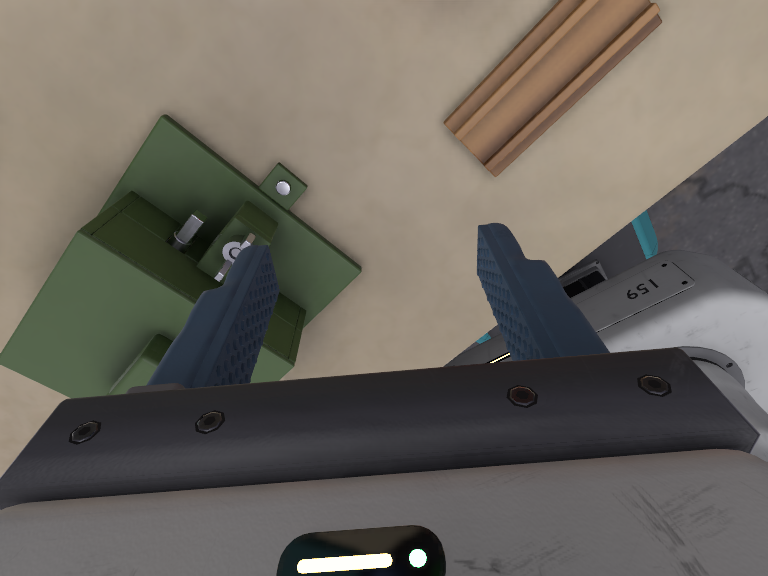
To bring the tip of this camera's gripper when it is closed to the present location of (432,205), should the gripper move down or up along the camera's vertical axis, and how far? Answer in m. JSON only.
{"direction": "up", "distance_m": 0.046}

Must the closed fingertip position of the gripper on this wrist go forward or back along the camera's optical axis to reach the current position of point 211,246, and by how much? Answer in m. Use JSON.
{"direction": "forward", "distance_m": 0.110}

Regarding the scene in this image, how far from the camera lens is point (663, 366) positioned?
0.240 ft

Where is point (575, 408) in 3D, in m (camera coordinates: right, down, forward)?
(0.029, 0.018, 0.067)

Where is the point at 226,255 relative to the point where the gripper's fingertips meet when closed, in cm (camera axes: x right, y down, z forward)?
(-9.1, -0.9, 10.2)

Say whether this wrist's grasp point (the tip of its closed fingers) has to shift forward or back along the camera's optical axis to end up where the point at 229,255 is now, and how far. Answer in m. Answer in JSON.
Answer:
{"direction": "forward", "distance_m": 0.102}

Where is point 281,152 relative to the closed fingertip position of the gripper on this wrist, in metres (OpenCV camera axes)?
(-0.062, -0.076, 0.120)

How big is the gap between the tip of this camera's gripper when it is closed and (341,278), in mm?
164

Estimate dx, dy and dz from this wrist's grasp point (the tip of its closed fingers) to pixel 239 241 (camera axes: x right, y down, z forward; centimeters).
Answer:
(-8.2, -1.7, 9.9)

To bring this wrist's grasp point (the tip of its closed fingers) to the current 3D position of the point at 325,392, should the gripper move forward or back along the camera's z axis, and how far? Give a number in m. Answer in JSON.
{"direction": "back", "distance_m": 0.088}

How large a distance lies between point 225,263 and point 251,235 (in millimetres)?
27

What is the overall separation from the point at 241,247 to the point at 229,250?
1.7cm

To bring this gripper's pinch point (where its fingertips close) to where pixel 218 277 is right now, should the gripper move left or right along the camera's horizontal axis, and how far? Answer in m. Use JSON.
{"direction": "left", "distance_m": 0.095}

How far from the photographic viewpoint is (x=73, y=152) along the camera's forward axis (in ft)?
0.92

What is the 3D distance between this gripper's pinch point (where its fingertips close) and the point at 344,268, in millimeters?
159

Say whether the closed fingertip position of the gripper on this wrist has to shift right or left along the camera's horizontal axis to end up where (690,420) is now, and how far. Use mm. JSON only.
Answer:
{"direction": "right", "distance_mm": 47}

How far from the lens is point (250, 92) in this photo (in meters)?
0.26

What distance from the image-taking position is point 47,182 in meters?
0.29

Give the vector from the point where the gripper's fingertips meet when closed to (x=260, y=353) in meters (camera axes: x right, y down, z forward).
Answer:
(-0.074, 0.052, 0.115)
